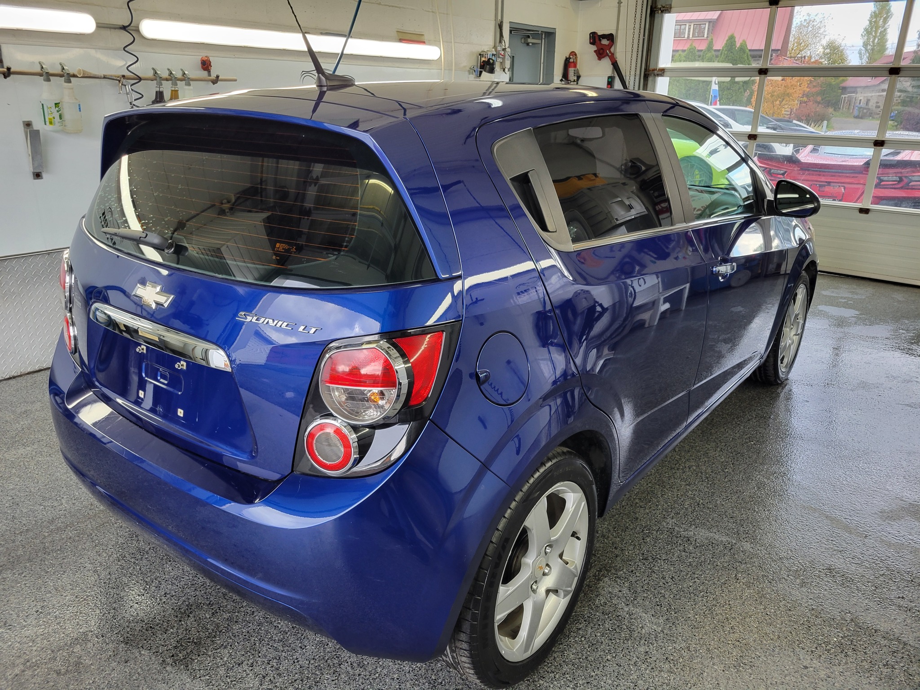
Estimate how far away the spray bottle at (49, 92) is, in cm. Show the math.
Edge pixels: (42, 61), (49, 130)
Actual size ~ 32.3 cm
Size in the image = sqrt((49 - 42)**2 + (130 - 61)**2) = 69 px
Focal length ~ 690 px
Distance from the camera = focal length * actual size / size in the image = 690 * 32.3 / 69 = 323.0 cm
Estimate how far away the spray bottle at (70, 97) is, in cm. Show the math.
Edge pixels: (66, 66), (71, 133)
Actual size ~ 33.2 cm
Size in the image = sqrt((71 - 66)**2 + (133 - 66)**2) = 67 px
Distance from the camera = focal length * actual size / size in the image = 690 * 33.2 / 67 = 341.9 cm
